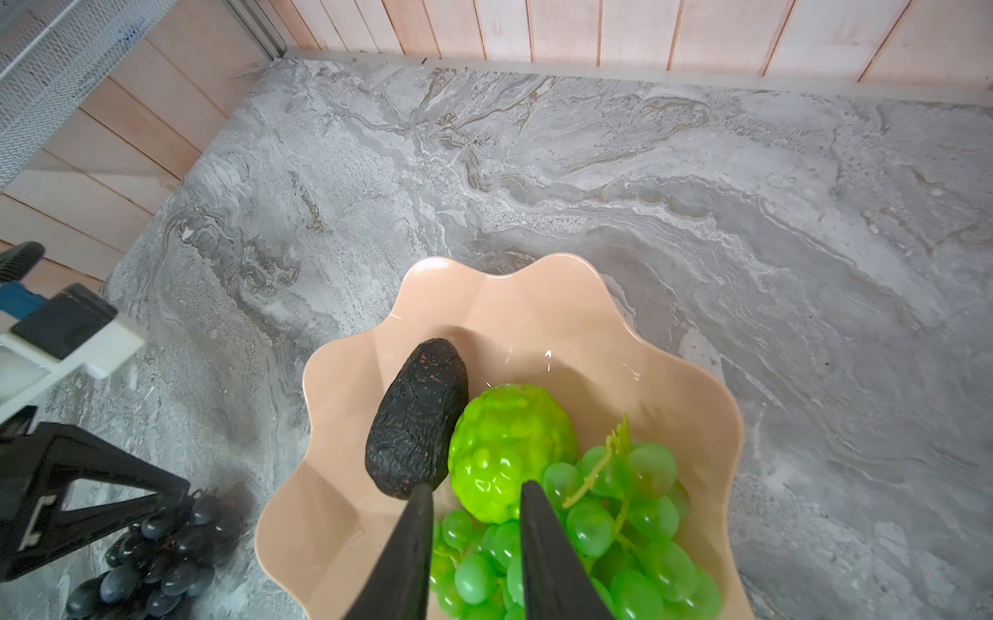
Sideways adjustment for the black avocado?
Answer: 25 mm left.
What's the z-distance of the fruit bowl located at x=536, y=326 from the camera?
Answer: Approx. 221 mm.
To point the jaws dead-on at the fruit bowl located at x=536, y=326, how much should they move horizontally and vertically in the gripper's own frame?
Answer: 43 mm right, then 24 mm down.
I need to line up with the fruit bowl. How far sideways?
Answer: 43 mm right.
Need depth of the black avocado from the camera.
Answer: Approx. 202 mm.
